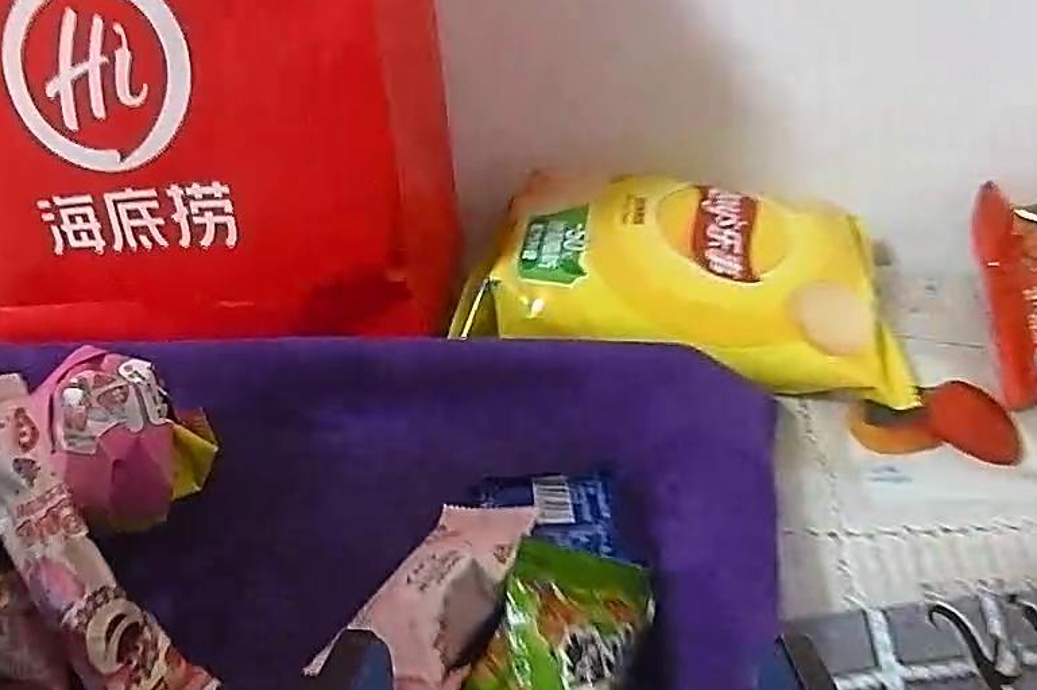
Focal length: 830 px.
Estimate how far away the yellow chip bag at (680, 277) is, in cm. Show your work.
Physical size ≈ 16.2 cm
Endpoints: (497, 246), (879, 311)
Size in the image = √((879 - 497)² + (311 - 246)²) = 387 px
Distance = focal length × physical size / size in the image = 830 × 16.2 / 387 = 34.7 cm
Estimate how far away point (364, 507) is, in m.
0.29
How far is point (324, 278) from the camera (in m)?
0.30
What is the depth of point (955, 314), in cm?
39.1
